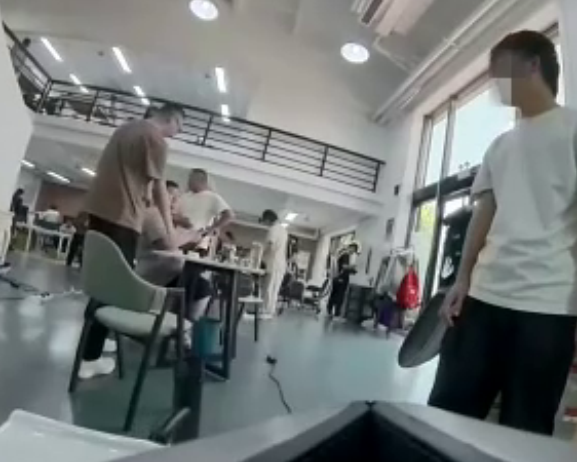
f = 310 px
Query: Is the spot at pixel column 245, row 74 less than 10 feet from the camera?
Result: no
Query: Is the spot at pixel column 167, row 296 less than 10 feet from the camera?
Result: yes
Query: Is the spot at pixel column 284, row 87 less than 10 feet from the camera?
Result: no
Query: Is the spot at pixel column 204, row 387 less than 10 feet from the camera?
Result: yes
Query: Is the spot at pixel column 391, row 118 less than 11 feet from the camera?
Result: no
Query: Is the spot at pixel column 339, row 48 less than 10 feet from the camera?
Result: no
Query: Say how far the spot at pixel column 284, row 87 is from the spot at pixel column 167, row 296.
Result: 21.9 feet
Query: dist the spot at pixel column 204, row 387 to the spot at pixel column 339, row 48?
Result: 23.1 feet
